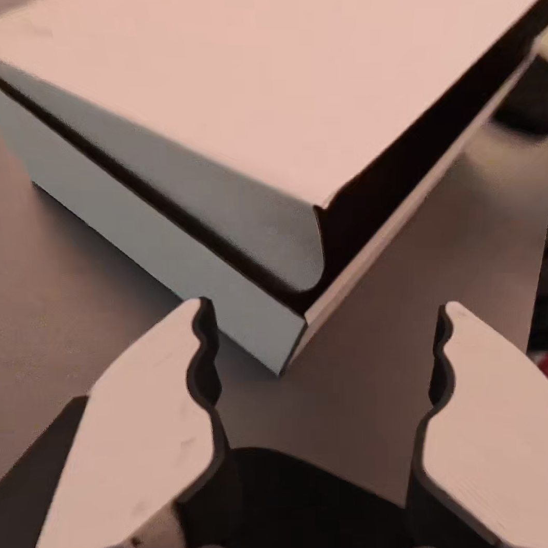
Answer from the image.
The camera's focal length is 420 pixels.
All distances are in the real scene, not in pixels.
how far apart the spot at (x=250, y=336) and the spot at (x=102, y=527)
Tell me briefly.
Somewhere around 20.6 cm.

the depth at the spot at (x=171, y=425)? Tell me briefly.
Maybe 8.1 cm.

Can you estimate how far the spot at (x=38, y=174) is from the spot at (x=171, y=425)? Answer in a sentence.
I'd say 28.5 cm.

Given 13 cm, is the spot at (x=305, y=404) nearer the camera than that? (yes/no)
no

Has the spot at (x=250, y=336) got more than 40 cm of space between it and the camera? (yes/no)
no

In three-dimensional space, how far apart are the spot at (x=305, y=404) and the spot at (x=373, y=33)? Tell me briefly.
Roughly 22.0 cm.

Along the viewing direction, how far away is the spot at (x=389, y=33)? Tell me briefly.
21.2 cm or so.

